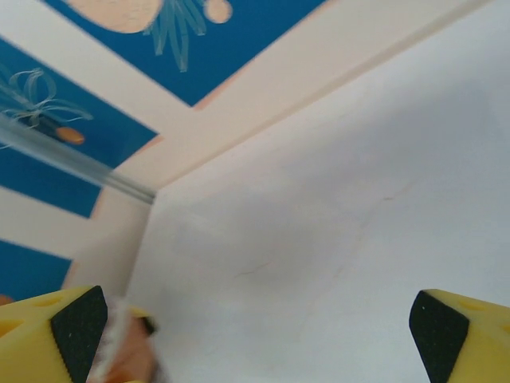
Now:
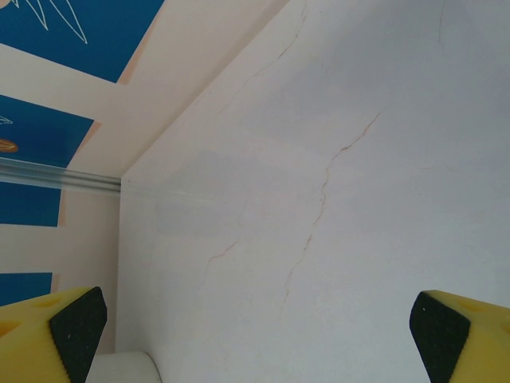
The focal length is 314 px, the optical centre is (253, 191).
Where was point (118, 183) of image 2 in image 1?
[152, 196]
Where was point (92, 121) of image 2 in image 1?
[155, 134]
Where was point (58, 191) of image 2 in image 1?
[100, 188]
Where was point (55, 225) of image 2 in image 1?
[88, 217]
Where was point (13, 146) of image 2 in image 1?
[81, 139]
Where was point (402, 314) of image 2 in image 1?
hidden
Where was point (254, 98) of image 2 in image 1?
[309, 146]
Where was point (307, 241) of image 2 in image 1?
[338, 270]
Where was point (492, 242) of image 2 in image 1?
[506, 292]
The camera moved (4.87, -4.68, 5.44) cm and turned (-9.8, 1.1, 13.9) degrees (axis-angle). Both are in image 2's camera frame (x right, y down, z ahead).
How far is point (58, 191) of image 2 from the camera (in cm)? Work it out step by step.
Same point in image 1: (100, 188)
Lens distortion: small
With the camera's turn undone = (100, 188) rotated by (9.8, -1.1, -13.9) degrees = (89, 172)
Parallax in x = 89 - 58 = 31 px
Pixels from centre = 89 - 253 = -164 px
Depth = (focal length * move right - pixels from centre * move ahead) / parallax = (314 * 4.87 - (-164) * 5.44) / 31 = (1529.18 - (-892.16)) / 31 = 2421.34 / 31 = 78.1 cm
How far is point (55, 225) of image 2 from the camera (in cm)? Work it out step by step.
Same point in image 1: (88, 217)
Lens distortion: small
With the camera's turn undone = (88, 217) rotated by (9.8, -1.1, -13.9) degrees = (87, 203)
Parallax in x = 87 - 55 = 32 px
Pixels from centre = 87 - 253 = -166 px
Depth = (focal length * move right - pixels from centre * move ahead) / parallax = (314 * 4.87 - (-166) * 5.44) / 32 = (1529.18 - (-903.04)) / 32 = 2432.22 / 32 = 76.0 cm
